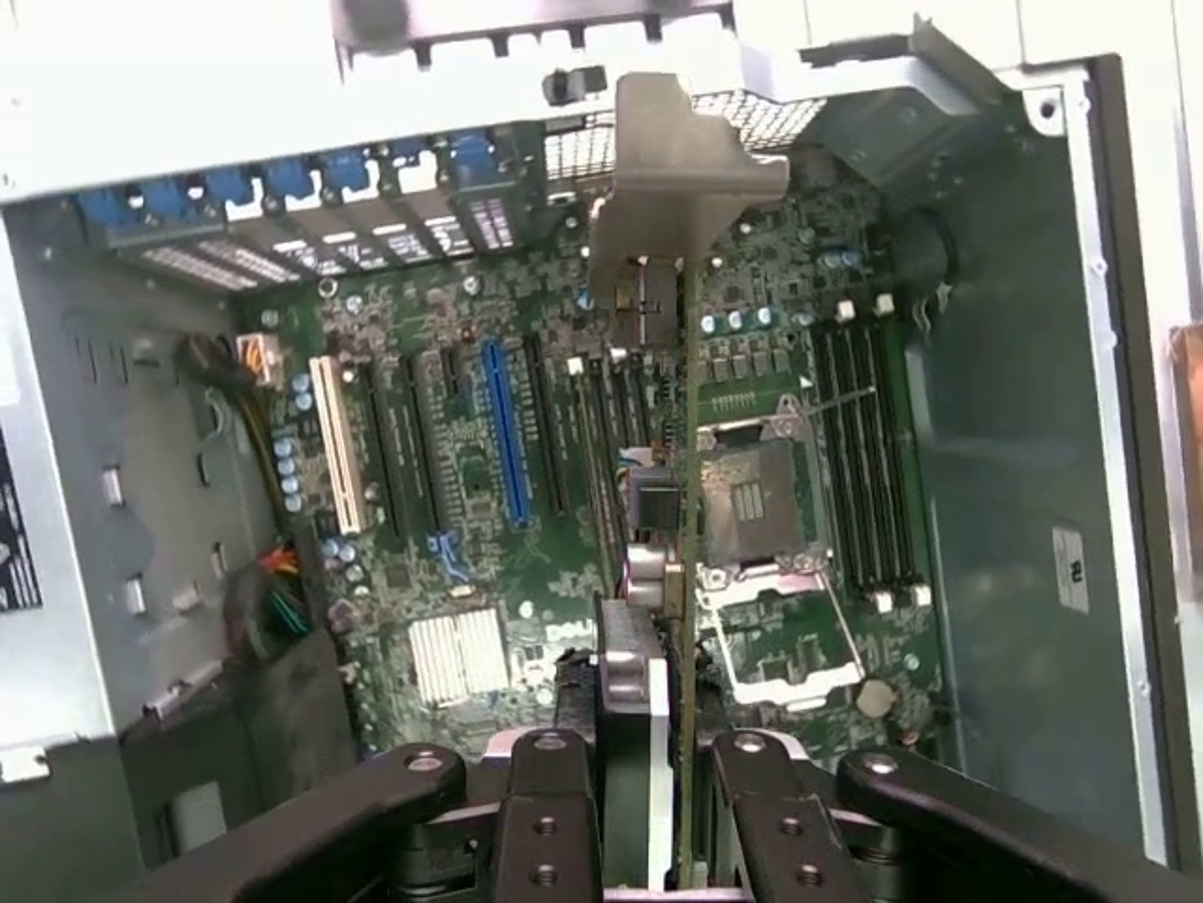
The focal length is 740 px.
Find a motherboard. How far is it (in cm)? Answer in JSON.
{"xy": [478, 452], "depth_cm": 37.1}
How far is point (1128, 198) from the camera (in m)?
0.23
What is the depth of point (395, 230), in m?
0.30
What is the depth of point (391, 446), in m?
0.37
